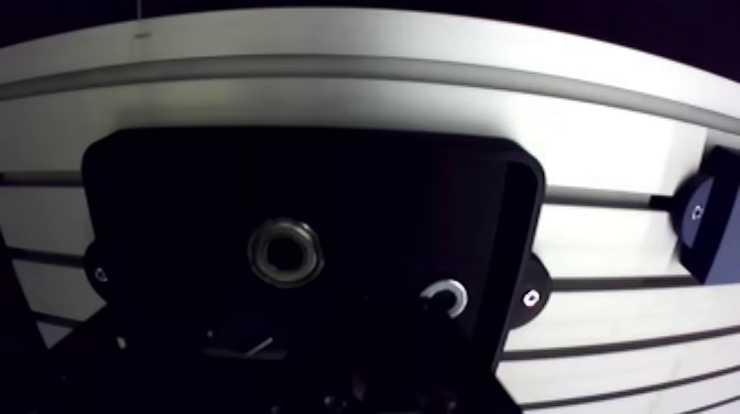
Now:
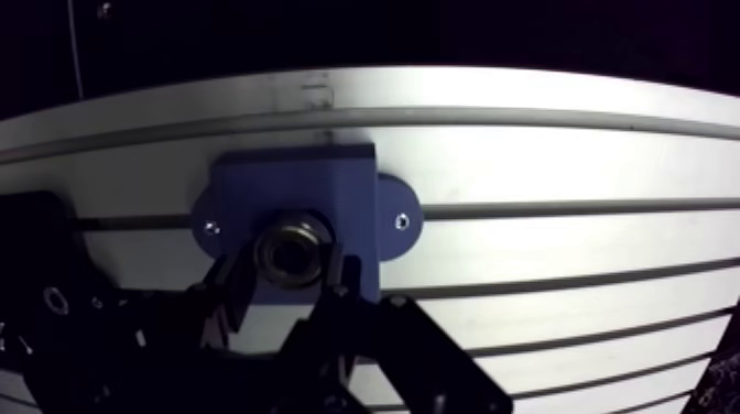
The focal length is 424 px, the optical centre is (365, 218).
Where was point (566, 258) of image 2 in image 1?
out of view
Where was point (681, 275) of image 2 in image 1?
out of view
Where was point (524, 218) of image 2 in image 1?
out of view
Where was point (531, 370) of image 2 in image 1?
out of view
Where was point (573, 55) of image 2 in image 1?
out of view
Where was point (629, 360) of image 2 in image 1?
out of view
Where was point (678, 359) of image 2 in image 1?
out of view
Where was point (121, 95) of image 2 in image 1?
[658, 58]
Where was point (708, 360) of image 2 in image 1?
out of view
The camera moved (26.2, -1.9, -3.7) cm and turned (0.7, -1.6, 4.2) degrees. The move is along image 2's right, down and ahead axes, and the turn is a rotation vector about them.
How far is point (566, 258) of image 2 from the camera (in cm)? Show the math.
In image 1: out of view, so can't triangulate
Depth by eye ≈ 22.7 cm
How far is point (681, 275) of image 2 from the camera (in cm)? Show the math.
In image 1: out of view, so can't triangulate
Depth by eye ≈ 23.6 cm
